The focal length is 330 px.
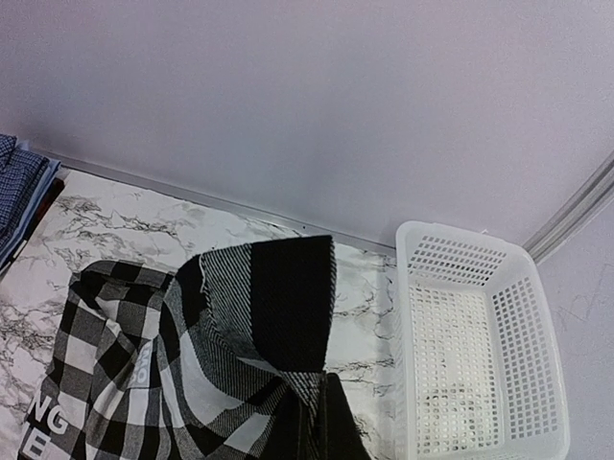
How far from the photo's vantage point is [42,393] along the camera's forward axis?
0.274 metres

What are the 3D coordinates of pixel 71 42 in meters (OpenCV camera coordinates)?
(-0.329, -0.267, 0.347)

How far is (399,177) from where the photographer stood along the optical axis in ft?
1.439

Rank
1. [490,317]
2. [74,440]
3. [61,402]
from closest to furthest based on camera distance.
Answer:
[74,440], [61,402], [490,317]

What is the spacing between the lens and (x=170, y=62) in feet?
1.194

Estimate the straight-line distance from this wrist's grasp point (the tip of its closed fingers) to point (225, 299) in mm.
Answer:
38

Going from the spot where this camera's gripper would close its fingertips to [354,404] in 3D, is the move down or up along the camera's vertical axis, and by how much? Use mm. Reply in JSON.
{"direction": "down", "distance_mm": 174}

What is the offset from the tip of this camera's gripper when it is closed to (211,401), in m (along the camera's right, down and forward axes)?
(-0.039, 0.024, 0.033)

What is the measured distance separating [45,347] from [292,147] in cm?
43.4

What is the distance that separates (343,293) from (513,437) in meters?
0.352

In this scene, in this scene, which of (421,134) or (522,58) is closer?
(522,58)

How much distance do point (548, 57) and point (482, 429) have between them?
0.494 meters

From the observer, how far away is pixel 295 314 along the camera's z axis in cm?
8.9

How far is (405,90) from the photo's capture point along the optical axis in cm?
34.1

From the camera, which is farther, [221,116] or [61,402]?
[221,116]

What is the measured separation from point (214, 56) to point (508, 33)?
33.5cm

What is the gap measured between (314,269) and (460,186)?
40.7 cm

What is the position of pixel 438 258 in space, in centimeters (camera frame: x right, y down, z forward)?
(21.3, 4.7, 47.1)

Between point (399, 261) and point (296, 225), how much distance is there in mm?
193

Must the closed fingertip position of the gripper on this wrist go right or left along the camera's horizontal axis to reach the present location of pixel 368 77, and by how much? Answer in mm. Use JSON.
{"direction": "right", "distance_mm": 77}

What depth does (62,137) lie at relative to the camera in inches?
19.48

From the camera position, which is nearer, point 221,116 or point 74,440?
point 74,440

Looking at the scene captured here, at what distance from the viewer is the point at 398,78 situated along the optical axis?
0.333 m

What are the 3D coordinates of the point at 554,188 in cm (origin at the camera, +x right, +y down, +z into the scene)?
(37.6, -5.7, 38.2)

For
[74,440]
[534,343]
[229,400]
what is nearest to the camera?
[229,400]

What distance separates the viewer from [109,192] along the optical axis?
0.498m

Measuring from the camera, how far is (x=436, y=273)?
0.491 meters
